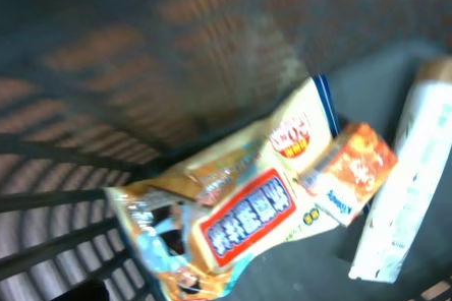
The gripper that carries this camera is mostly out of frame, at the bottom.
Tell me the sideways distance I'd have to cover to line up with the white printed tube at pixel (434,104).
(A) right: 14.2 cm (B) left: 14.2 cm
(A) right: 14.2 cm
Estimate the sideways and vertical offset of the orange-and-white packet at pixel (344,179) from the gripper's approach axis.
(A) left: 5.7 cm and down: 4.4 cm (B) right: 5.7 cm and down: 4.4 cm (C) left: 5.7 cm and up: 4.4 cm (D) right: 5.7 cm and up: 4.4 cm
(B) right: 5.7 cm and down: 4.4 cm
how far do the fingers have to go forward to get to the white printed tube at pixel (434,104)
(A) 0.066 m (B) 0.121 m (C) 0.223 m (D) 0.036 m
(C) 0.223 m
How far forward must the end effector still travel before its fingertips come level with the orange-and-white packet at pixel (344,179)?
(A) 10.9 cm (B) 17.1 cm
(B) 17.1 cm
